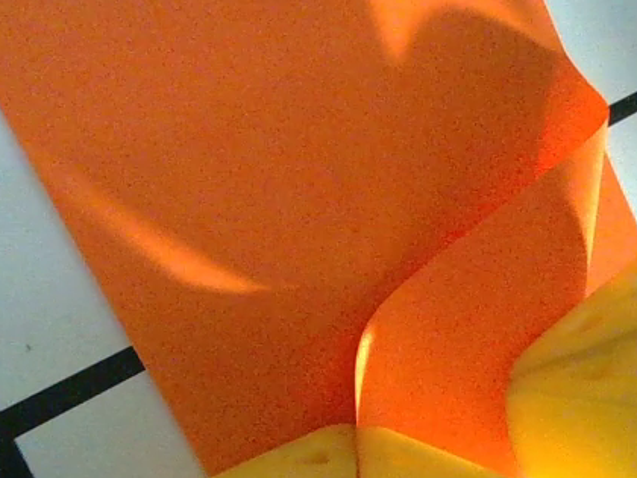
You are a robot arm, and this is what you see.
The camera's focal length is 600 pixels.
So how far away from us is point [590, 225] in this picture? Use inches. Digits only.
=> 4.2
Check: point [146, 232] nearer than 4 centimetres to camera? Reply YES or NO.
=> NO.
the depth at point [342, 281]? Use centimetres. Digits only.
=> 9.6
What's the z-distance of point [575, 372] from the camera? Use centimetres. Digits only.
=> 8.0
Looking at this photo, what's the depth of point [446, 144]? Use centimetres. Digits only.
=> 10.5
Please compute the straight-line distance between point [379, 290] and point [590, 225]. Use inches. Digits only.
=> 1.6
